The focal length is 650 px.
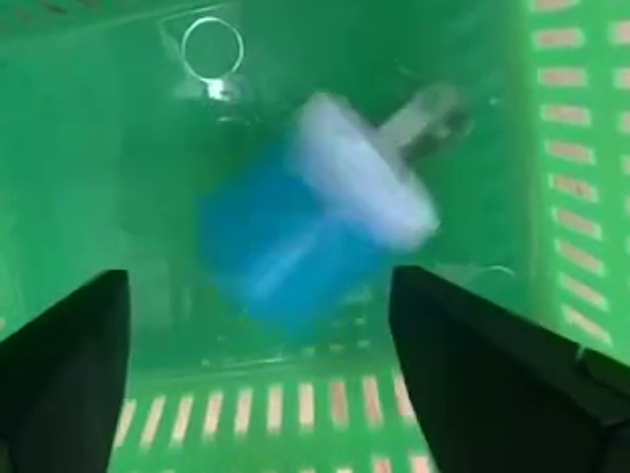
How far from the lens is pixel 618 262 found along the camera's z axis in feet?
0.40

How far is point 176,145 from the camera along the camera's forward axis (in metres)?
0.15

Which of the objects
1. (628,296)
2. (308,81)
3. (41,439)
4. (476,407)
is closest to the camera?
(41,439)

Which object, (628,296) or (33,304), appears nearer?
(628,296)

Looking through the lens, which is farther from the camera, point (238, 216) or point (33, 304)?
point (33, 304)

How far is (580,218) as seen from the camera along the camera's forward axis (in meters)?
0.13

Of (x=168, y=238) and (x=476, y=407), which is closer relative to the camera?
(x=476, y=407)

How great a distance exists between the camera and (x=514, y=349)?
3.15 inches

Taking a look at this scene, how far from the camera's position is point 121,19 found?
0.14 meters

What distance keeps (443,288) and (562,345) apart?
22 mm

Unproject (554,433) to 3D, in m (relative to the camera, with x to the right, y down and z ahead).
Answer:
(0.024, 0.020, 0.072)

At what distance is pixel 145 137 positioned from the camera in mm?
145

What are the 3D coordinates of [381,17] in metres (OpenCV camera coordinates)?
(0.014, -0.046, 0.138)

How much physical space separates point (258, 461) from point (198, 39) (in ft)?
0.29

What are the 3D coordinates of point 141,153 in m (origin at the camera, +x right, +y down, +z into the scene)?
(-0.040, -0.019, 0.146)

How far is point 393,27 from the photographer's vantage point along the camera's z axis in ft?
0.46

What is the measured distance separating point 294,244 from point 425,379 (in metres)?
0.04

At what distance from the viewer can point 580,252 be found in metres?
0.13

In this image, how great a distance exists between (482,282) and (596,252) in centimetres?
3.0

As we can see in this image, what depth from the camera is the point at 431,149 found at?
14.4 centimetres

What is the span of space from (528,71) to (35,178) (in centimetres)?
11.1

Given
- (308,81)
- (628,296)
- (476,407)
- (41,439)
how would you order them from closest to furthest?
(41,439), (476,407), (628,296), (308,81)

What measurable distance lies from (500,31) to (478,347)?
0.08 metres
